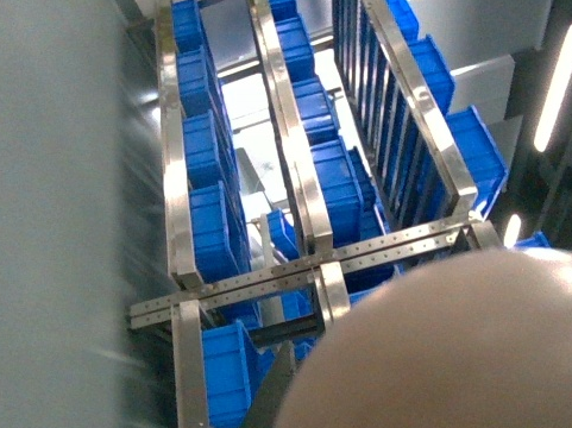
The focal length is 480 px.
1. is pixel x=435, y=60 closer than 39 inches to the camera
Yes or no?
no
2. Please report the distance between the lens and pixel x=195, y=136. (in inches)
84.9
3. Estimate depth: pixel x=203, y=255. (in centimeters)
184.1
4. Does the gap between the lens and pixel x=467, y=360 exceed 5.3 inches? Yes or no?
no
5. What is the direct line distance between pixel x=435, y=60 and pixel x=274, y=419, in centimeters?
223.3
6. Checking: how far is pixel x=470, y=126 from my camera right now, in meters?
1.845
